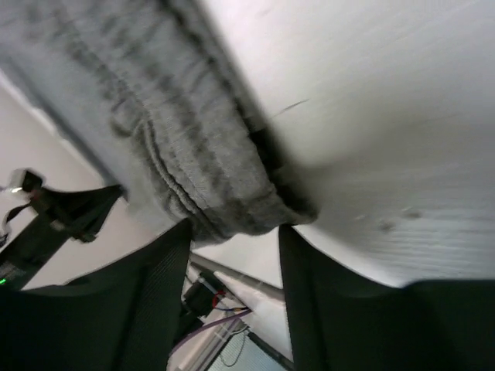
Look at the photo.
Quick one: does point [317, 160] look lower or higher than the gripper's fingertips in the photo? higher
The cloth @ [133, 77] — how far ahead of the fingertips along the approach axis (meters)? approximately 0.025m
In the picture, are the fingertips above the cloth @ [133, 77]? no
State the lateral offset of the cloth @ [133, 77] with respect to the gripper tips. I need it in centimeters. left by 3.8cm
